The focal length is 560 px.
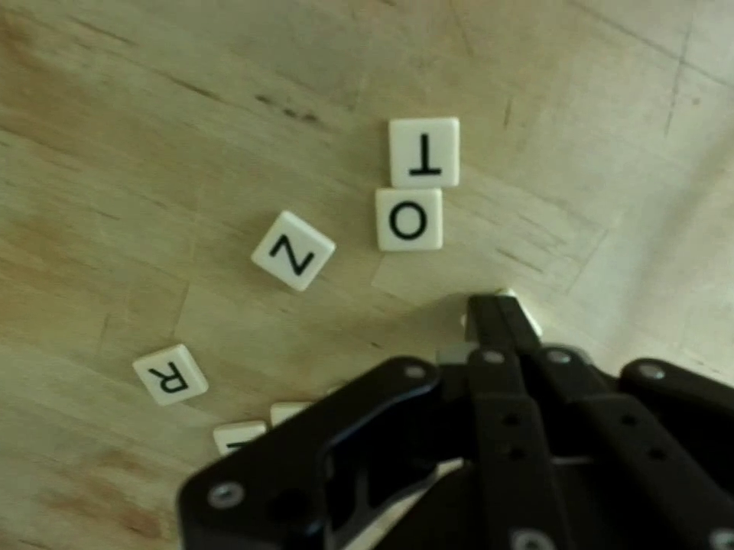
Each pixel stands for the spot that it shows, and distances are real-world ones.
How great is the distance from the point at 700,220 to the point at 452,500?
0.12 m

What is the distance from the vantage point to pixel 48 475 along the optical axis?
216mm

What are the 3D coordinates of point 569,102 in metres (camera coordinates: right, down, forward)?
(0.054, -0.046, 0.148)

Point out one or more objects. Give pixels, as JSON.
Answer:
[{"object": "small whitish tile", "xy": [532, 322]}]

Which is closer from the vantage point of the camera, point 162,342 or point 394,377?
point 394,377

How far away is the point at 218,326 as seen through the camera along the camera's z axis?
0.18 meters

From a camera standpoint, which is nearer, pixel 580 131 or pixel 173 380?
pixel 580 131

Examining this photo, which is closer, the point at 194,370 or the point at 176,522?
the point at 176,522

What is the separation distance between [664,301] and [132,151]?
6.44 inches

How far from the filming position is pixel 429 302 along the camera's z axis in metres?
0.17

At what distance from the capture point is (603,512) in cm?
8.3

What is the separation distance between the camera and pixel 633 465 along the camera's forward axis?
8.4 cm

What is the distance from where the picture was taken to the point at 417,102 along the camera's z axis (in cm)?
15.1

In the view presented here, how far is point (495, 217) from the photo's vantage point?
0.16 m

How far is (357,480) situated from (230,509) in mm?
29

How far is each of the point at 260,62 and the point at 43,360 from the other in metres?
0.13

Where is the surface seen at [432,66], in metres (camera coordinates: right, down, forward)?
(0.017, -0.055, 0.147)

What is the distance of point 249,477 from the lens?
9.0cm
